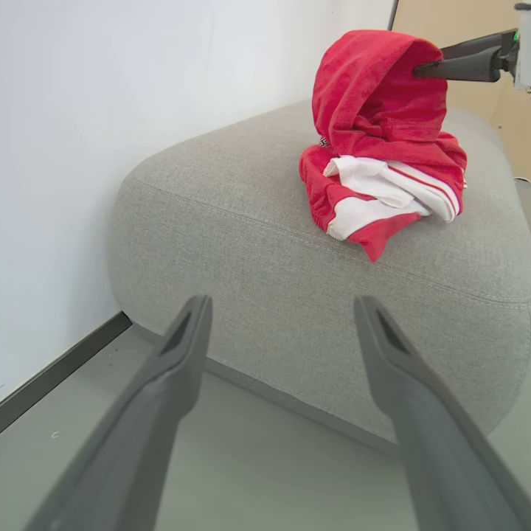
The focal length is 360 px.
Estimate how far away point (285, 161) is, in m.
0.464
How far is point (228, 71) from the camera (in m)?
0.640
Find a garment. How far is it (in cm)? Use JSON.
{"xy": [387, 152], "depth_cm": 35.9}
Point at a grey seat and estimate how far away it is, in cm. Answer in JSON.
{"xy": [217, 234], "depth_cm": 40.6}
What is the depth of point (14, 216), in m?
0.389
